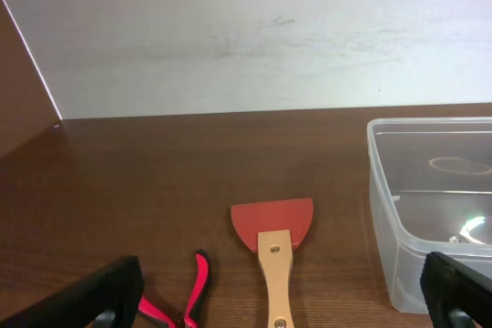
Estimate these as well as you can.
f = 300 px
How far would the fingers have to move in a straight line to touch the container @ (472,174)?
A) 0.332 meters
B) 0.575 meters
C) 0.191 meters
A
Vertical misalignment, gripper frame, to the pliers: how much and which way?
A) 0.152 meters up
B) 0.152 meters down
B
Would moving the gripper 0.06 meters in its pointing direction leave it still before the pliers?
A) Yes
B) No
A
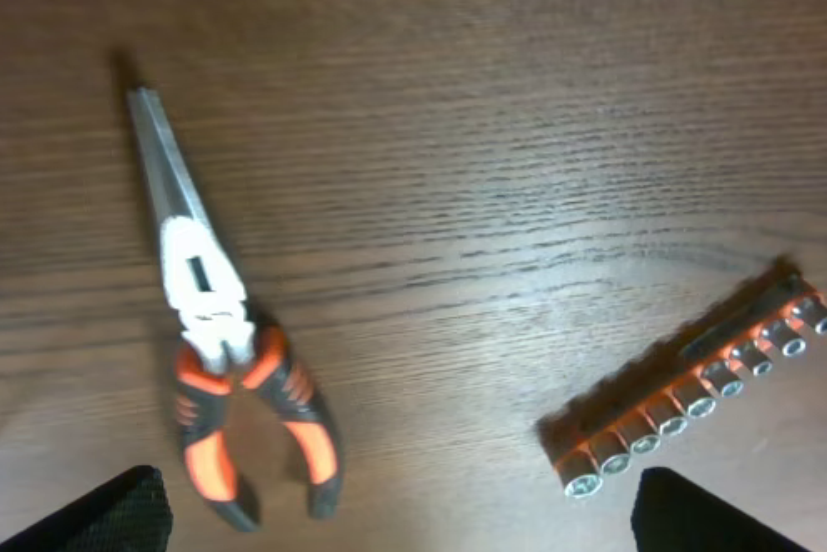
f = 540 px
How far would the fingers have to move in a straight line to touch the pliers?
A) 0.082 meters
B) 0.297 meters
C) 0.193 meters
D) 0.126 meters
A
